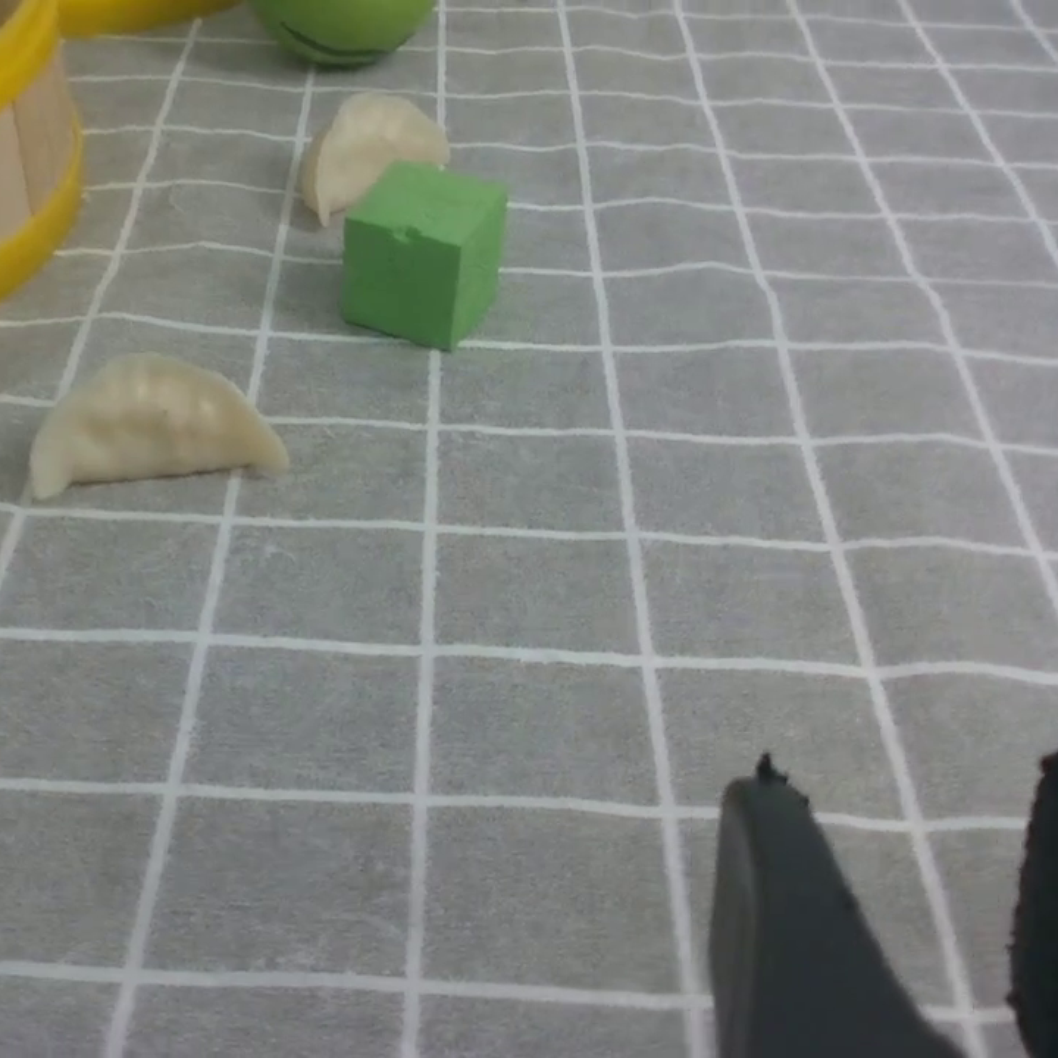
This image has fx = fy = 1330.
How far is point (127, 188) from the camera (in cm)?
42.8
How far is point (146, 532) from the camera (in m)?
0.311
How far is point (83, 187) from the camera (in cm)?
43.0
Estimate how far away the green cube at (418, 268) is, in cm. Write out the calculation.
Actual size ~ 4.9 cm
Opposite edges: (409, 340), (433, 166)
Size in pixels = sqrt((433 - 409)**2 + (340 - 166)**2) = 176 px
Distance = focal length * actual size / size in pixels = 1330 * 4.9 / 176 = 37.0 cm
